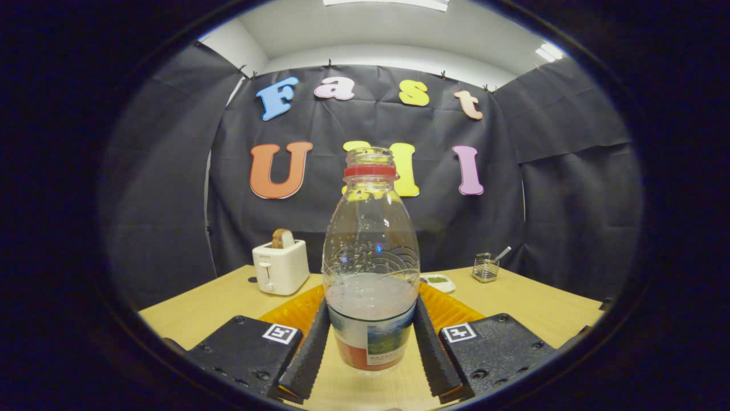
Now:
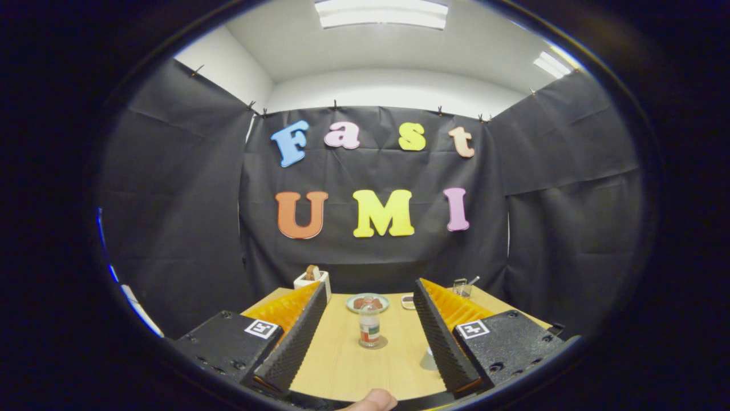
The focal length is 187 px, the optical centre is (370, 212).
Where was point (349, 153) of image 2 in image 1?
[342, 104]
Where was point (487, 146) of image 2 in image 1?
[495, 113]
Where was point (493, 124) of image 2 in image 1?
[499, 94]
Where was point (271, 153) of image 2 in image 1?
[253, 109]
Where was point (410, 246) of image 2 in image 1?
[414, 211]
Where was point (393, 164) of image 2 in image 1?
[393, 116]
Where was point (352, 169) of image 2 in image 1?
[344, 120]
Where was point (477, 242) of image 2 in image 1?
[492, 212]
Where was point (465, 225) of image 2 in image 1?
[479, 189]
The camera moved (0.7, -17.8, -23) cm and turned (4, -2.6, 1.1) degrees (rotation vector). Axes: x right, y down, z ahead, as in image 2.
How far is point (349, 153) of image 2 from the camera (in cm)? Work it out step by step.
Match in image 1: (342, 104)
Lens distortion: too large to triangulate
Estimated depth ≈ 111.0 cm
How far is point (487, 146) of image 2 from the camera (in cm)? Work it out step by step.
Match in image 1: (495, 113)
Lens distortion: too large to triangulate
Estimated depth ≈ 116.5 cm
